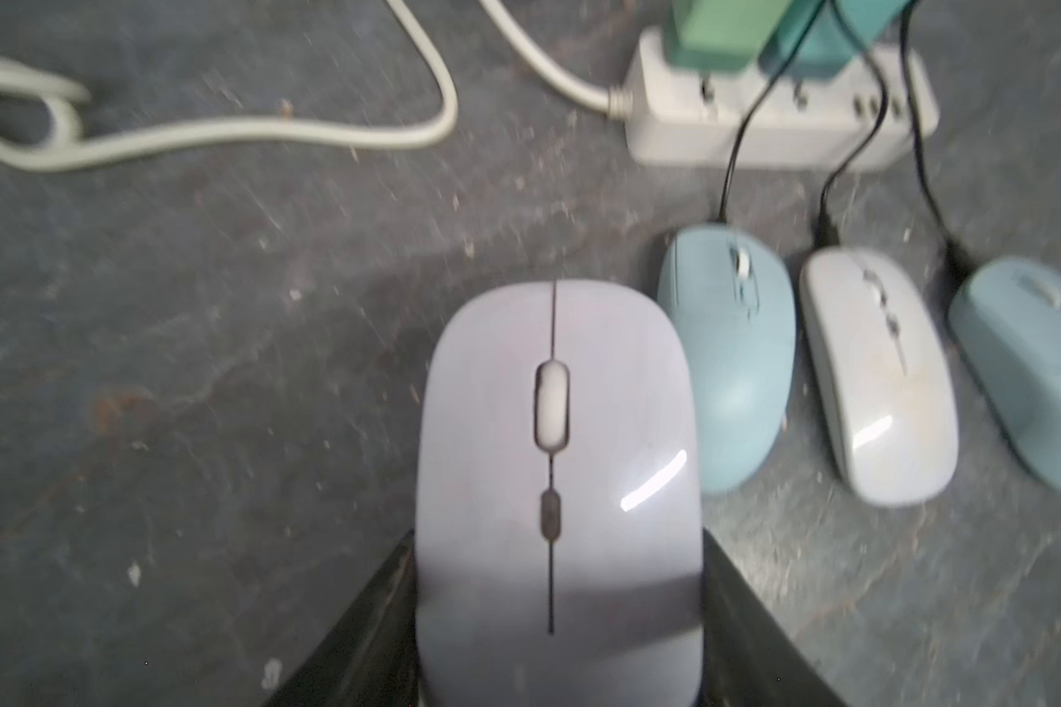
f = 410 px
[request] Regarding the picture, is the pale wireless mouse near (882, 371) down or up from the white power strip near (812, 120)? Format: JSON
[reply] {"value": "down"}
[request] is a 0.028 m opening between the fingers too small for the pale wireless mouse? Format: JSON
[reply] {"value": true}
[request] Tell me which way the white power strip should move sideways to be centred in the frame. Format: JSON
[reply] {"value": "left"}
